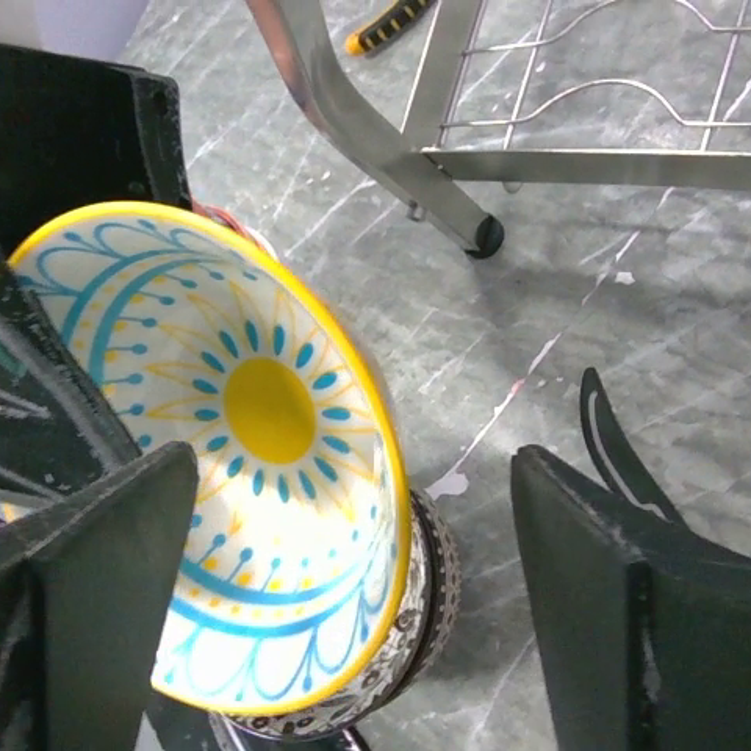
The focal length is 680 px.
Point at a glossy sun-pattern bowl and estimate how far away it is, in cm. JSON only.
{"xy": [227, 366], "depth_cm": 18.1}
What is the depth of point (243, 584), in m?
0.176
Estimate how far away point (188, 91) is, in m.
0.536
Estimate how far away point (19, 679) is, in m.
0.078
